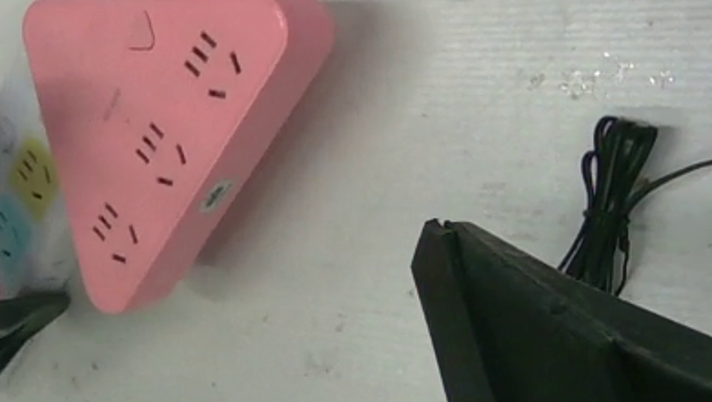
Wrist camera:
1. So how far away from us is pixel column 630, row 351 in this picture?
89 mm
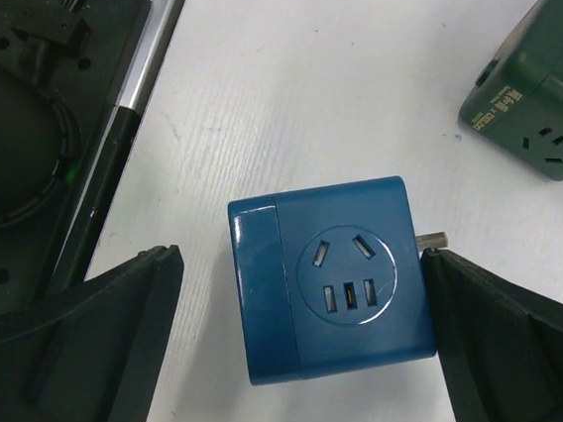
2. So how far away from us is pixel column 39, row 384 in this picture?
75 mm
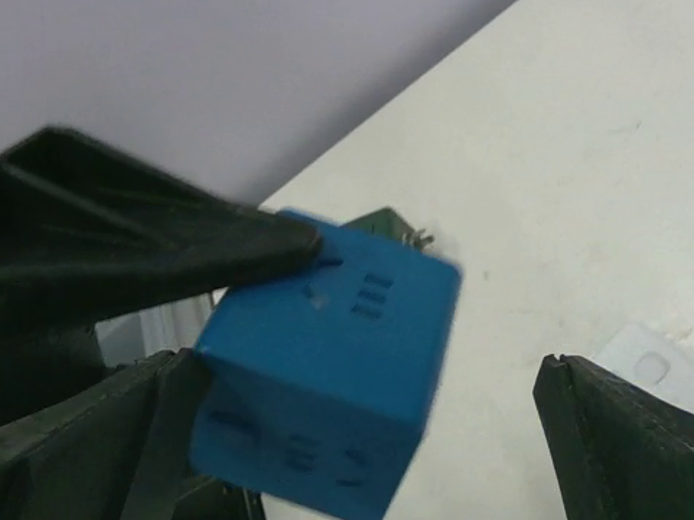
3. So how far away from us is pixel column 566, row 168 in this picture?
472 mm
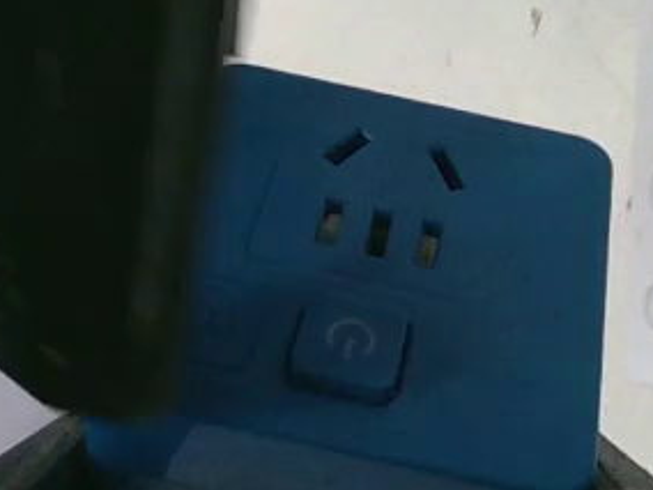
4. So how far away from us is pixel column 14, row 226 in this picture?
81 mm
